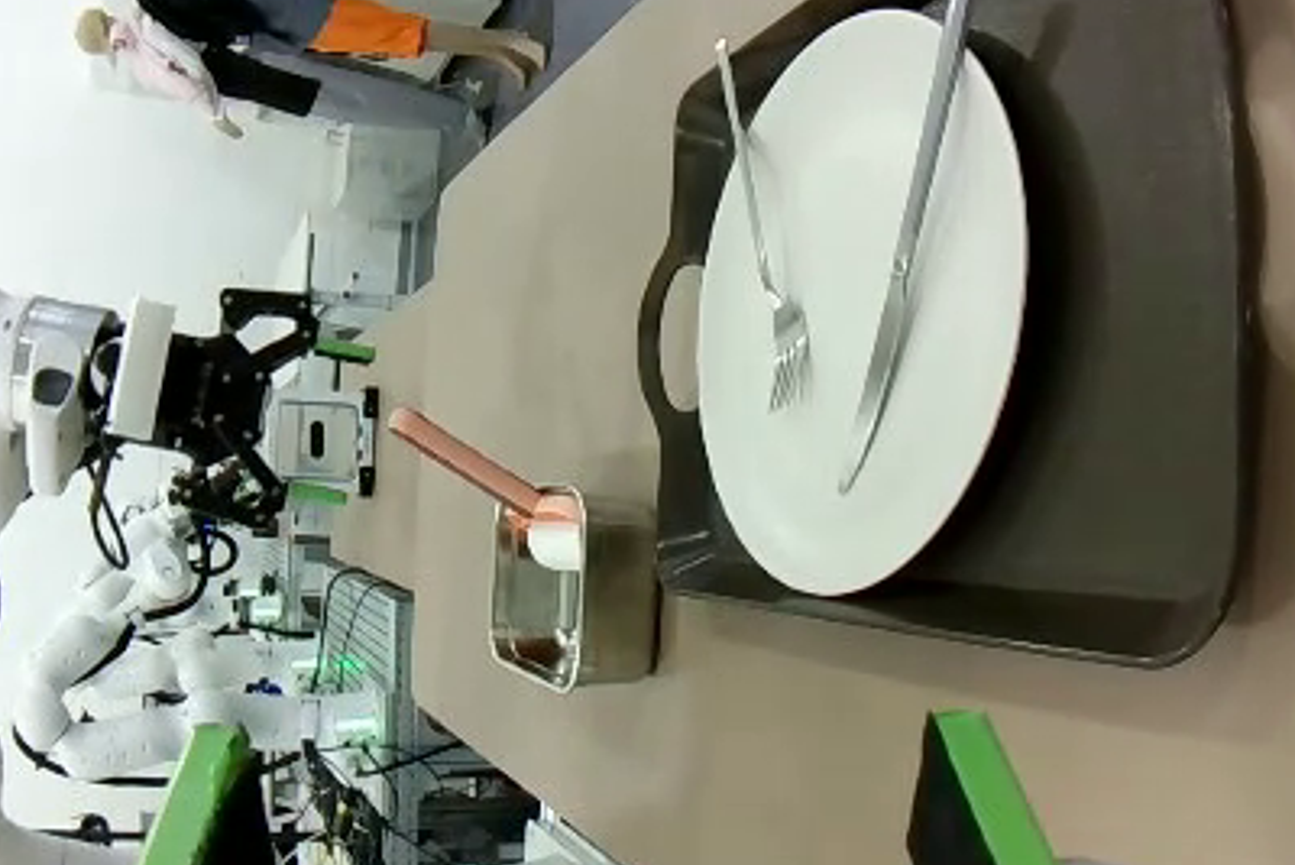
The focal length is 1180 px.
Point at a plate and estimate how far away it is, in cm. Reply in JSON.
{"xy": [840, 124], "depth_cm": 52.7}
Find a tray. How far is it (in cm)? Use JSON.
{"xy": [1089, 542], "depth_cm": 38.6}
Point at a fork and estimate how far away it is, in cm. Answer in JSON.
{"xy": [788, 325], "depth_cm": 56.0}
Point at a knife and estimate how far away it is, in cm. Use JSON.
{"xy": [888, 335], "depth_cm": 47.9}
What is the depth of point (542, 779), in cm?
87.9
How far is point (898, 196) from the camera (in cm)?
48.4
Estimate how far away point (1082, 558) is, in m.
0.388
